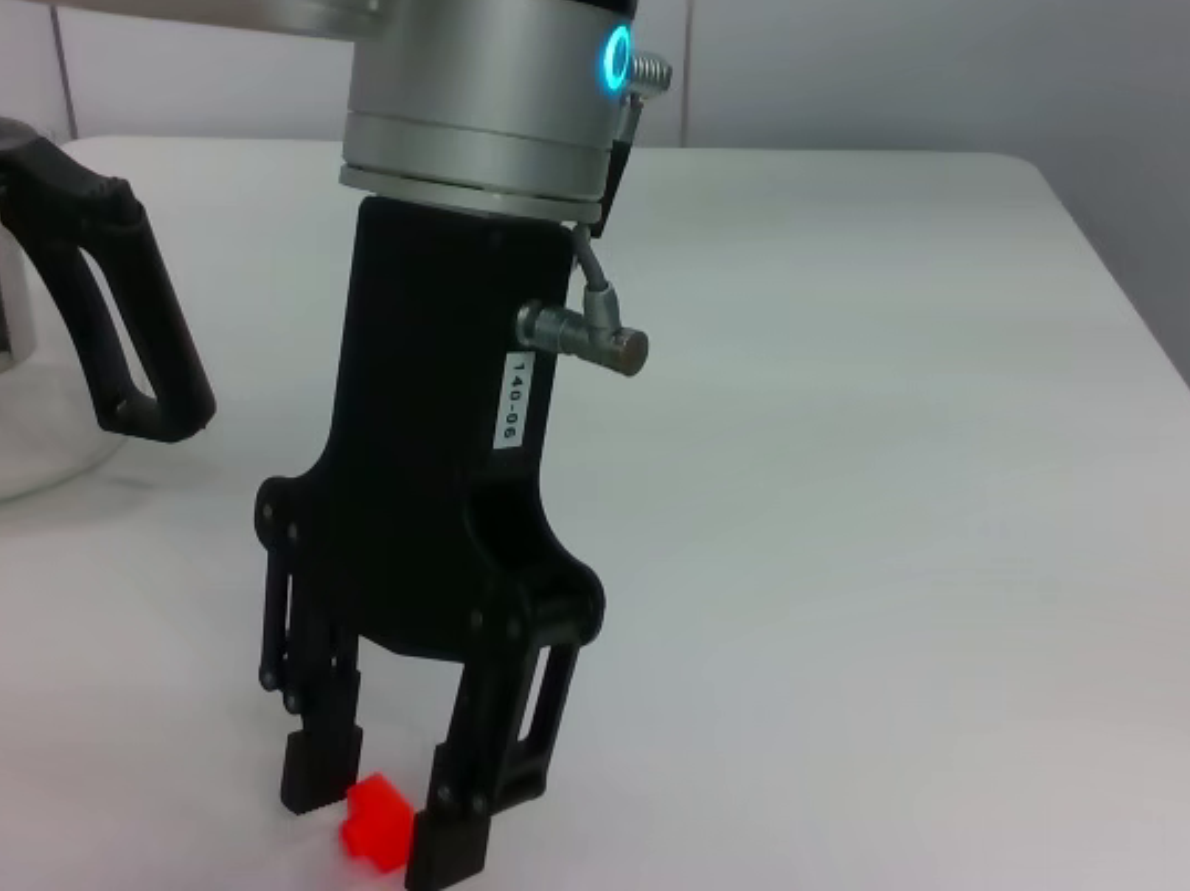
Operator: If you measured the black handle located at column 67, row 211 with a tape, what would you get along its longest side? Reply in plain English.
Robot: 10.9 centimetres, roughly.
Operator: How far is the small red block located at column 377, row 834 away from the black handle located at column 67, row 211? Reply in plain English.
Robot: Approximately 21.9 centimetres.
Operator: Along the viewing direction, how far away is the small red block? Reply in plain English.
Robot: It's roughly 31.7 centimetres from the lens.
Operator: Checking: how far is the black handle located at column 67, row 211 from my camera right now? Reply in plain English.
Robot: Close to 42.5 centimetres.
